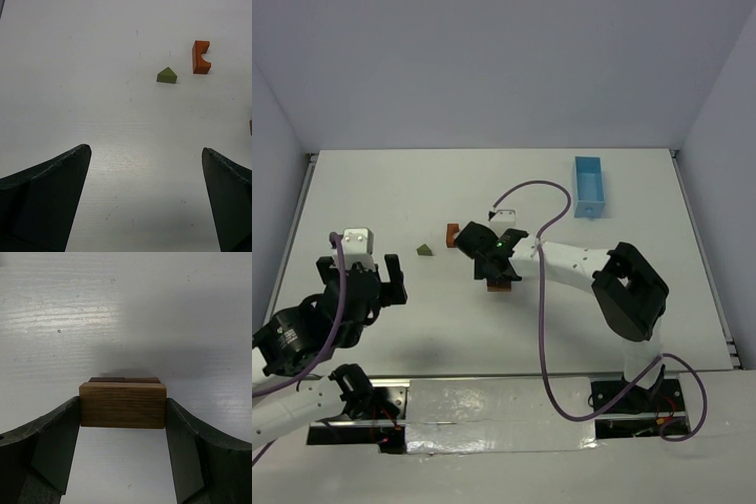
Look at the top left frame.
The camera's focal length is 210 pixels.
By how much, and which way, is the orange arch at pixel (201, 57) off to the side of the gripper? 9.8 cm to the right
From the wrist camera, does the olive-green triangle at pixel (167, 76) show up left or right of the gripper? right
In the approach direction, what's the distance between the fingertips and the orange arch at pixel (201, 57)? 28.1 cm
